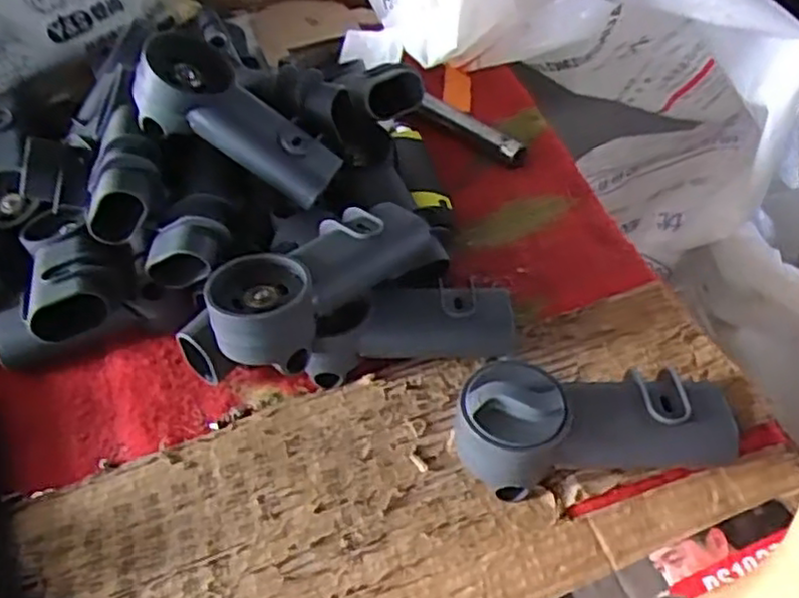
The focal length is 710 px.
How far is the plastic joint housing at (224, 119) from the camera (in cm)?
53.9
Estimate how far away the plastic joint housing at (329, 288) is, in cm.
49.5
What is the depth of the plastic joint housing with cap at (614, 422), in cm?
43.4
